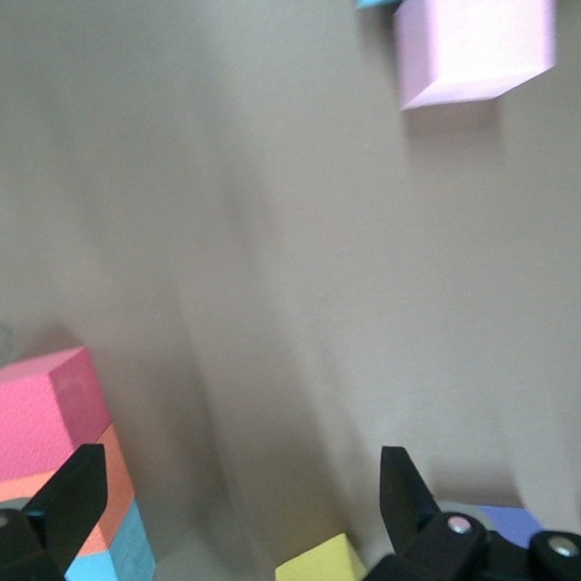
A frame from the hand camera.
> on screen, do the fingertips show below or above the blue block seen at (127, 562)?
above
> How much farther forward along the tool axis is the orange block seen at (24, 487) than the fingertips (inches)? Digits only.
4.5
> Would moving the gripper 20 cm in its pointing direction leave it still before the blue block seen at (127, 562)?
no
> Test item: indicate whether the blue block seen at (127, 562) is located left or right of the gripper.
left
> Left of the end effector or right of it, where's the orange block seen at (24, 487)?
left
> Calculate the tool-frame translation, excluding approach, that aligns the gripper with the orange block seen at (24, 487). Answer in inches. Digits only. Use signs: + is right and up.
(-5.5, -2.6)
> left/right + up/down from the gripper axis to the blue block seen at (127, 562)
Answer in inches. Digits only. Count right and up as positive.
(-3.4, -5.1)
